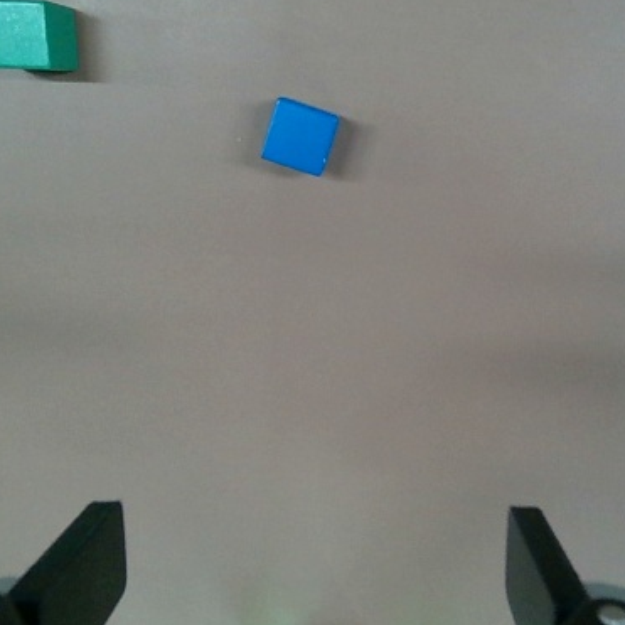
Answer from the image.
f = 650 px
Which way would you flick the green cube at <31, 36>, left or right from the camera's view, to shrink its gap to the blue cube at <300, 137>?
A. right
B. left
A
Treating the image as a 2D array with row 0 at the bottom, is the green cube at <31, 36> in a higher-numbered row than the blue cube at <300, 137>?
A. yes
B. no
A
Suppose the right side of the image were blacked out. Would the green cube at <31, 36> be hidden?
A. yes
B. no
B
